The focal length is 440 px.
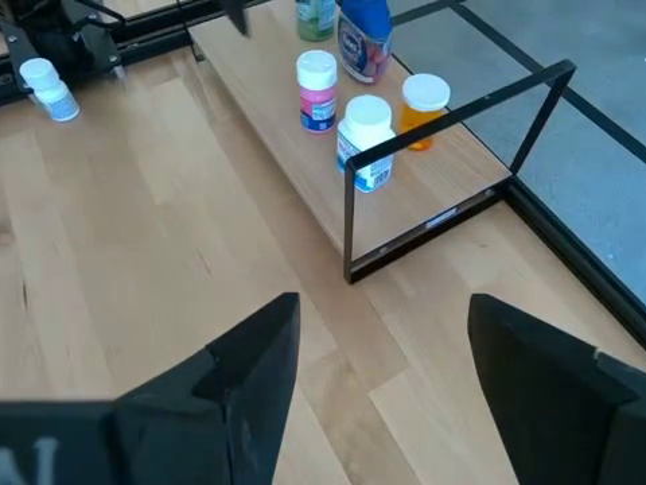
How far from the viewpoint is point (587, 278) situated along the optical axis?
42.1 centimetres

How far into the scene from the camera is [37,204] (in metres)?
0.495

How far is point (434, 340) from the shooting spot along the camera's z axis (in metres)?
0.405

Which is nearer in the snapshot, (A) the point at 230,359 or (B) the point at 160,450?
(B) the point at 160,450

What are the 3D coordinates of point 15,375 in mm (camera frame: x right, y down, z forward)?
(-274, 118, 397)

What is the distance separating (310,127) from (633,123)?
73.57 inches

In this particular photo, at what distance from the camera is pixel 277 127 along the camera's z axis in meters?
0.485

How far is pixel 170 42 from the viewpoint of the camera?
623mm

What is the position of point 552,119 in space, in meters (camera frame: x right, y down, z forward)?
(0.965, -0.518, 1.771)

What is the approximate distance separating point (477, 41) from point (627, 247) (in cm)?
118.6

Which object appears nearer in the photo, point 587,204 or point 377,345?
point 377,345

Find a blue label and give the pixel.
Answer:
(366, 139)

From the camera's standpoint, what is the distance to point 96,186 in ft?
1.661

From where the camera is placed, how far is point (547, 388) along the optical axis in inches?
2.78

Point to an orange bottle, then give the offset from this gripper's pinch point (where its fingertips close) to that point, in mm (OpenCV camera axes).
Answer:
(424,108), offset (82, -145, 301)

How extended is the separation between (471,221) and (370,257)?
0.434ft

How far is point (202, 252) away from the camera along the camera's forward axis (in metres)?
0.458

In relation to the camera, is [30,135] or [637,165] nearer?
[30,135]

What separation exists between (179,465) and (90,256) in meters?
0.471
